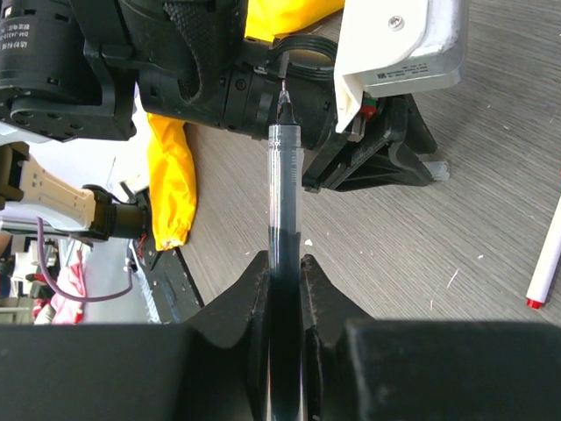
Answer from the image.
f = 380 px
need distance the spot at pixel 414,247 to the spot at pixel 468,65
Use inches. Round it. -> 6 inches
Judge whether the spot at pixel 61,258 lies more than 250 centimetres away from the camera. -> no
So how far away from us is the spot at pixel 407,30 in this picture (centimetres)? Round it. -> 14 centimetres
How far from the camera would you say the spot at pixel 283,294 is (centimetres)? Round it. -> 11 centimetres
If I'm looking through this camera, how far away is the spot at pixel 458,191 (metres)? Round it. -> 0.28 metres
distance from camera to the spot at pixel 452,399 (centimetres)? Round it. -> 3 centimetres
